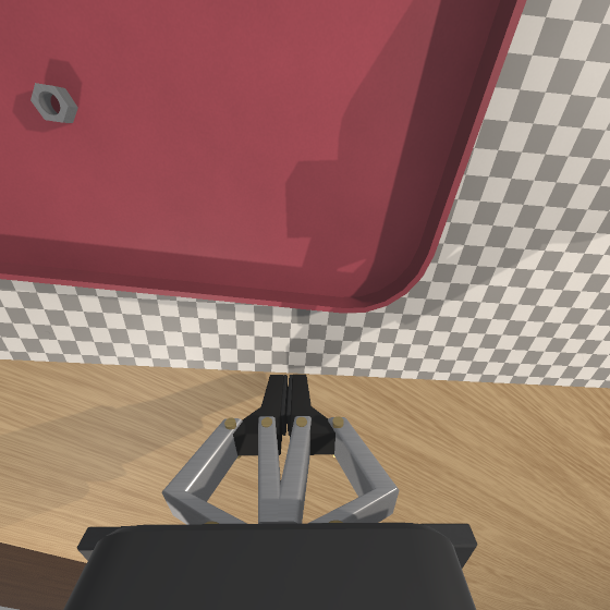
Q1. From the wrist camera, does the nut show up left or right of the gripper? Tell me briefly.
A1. Should be left.

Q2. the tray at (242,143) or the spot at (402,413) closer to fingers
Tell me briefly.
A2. The closer one is the spot at (402,413).

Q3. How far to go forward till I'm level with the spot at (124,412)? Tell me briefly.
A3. The spot at (124,412): 1.0 cm.

